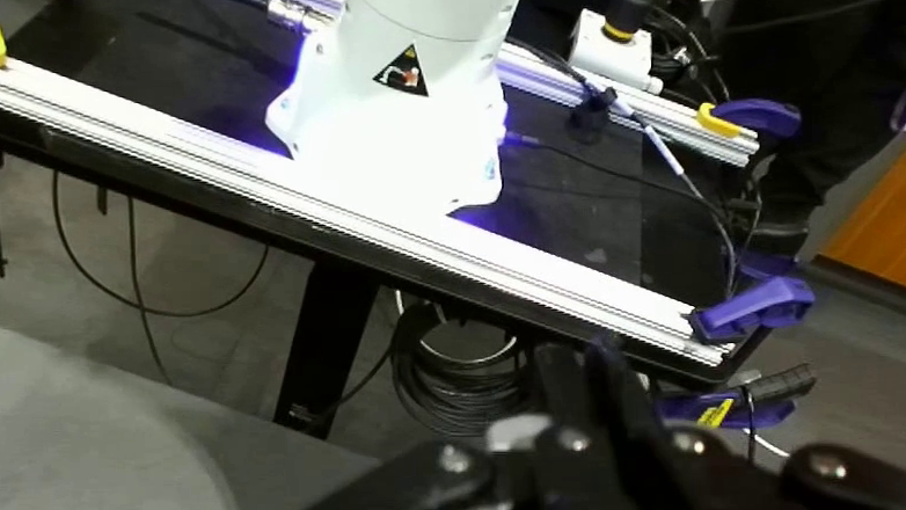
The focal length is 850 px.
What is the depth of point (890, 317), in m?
2.189
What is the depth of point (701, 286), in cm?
67.5
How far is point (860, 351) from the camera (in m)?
2.059
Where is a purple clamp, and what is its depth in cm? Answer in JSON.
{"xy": [774, 305], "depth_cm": 57.0}
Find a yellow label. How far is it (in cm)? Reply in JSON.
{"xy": [723, 409], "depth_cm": 67.8}
